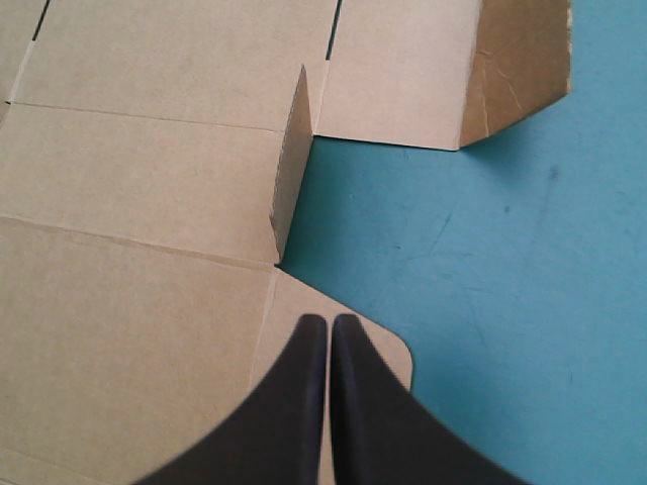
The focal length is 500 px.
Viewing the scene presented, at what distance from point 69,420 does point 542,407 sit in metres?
0.309

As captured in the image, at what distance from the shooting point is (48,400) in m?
0.357

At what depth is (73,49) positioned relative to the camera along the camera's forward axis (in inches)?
17.31

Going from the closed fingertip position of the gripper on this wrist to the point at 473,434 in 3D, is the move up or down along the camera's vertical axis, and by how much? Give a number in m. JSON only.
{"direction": "down", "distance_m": 0.093}

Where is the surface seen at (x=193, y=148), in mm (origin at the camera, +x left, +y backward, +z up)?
(99, -384, 55)

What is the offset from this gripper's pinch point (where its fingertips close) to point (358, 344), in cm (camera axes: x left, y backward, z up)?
(-0.6, 2.1, 0.7)

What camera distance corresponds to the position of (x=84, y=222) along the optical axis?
38.9 cm

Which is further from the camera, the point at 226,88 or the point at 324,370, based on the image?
the point at 226,88

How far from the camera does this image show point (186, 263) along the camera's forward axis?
14.21 inches

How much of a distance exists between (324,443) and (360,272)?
0.223 metres

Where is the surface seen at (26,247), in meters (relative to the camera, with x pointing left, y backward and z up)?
(0.232, -0.395, -0.022)

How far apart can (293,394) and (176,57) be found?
1.255ft

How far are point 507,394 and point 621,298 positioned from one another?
8.6 centimetres

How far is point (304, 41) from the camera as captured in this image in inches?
15.15

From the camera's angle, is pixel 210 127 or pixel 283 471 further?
pixel 210 127

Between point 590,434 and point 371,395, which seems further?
point 590,434

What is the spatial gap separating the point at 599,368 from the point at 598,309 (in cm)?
3.3

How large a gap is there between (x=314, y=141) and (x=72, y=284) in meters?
0.211

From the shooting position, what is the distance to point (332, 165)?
35.5 cm

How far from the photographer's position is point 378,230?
33.5 centimetres

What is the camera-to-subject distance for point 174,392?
33.9 cm

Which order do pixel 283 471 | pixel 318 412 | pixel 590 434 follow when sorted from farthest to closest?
pixel 590 434 > pixel 318 412 > pixel 283 471

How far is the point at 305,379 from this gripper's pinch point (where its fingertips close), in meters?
0.035

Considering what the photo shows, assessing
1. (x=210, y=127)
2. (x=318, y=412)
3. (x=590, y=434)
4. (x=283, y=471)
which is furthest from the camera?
(x=210, y=127)

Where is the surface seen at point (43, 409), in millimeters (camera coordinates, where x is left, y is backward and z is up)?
(197, -356, -135)

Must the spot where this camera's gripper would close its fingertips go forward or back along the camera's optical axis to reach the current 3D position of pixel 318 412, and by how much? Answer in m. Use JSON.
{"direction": "back", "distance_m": 0.041}

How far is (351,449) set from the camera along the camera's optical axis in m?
0.070
